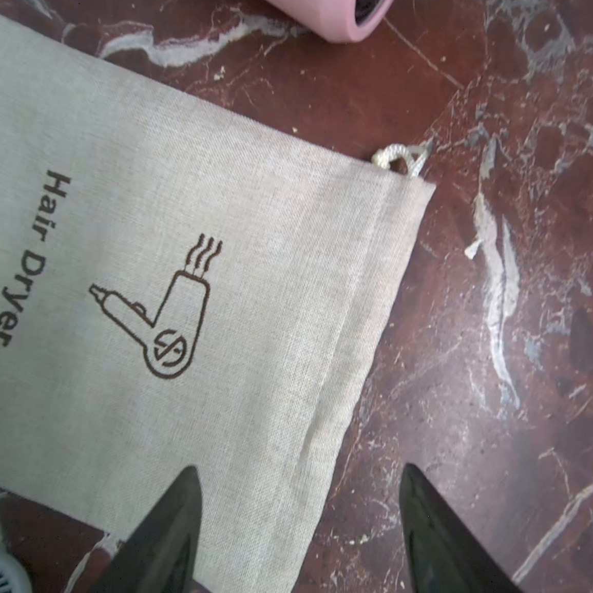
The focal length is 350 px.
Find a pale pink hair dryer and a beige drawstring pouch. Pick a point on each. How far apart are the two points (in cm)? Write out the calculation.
Pale pink hair dryer: pixel (342, 5), depth ≈ 13.2 cm
Beige drawstring pouch: pixel (137, 316), depth ≈ 18.2 cm
Gap across the image ≈ 15.4 cm
Depth gap = 18.2 − 13.2 = 5.0 cm
Distance = √(gap across the image² + depth gap²) = √(15.4² + 5.0²) = 16.2 cm
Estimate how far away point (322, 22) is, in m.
0.141
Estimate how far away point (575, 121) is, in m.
0.177
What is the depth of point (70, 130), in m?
0.185
